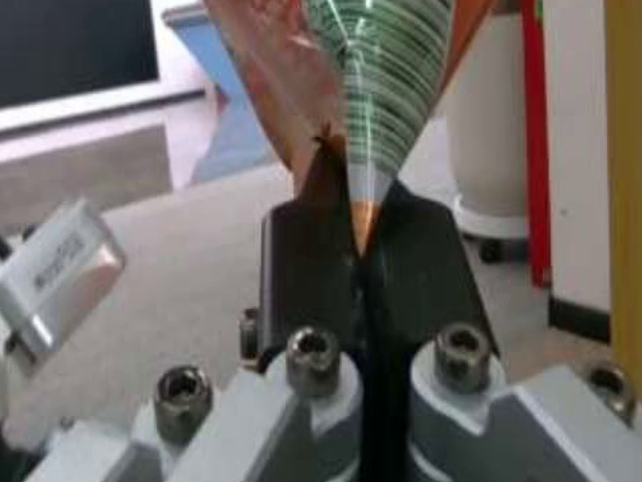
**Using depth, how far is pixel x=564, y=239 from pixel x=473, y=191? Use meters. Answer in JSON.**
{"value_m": 0.36}

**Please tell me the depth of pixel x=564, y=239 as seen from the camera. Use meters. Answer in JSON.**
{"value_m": 1.23}

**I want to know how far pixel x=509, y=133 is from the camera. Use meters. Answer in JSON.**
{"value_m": 1.50}

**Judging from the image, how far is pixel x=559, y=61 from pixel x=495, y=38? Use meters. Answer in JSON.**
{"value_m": 0.29}

